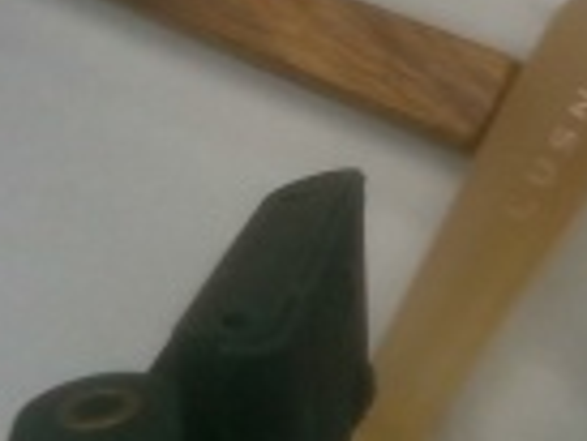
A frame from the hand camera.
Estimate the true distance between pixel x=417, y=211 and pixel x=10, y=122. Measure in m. ~0.071 m
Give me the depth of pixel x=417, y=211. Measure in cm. ~13.9 cm
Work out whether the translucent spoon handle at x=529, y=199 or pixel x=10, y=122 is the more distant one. Pixel x=10, y=122
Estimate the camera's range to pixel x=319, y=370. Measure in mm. ~80 mm
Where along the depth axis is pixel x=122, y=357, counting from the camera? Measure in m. ~0.151 m
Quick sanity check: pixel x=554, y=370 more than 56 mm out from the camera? Yes
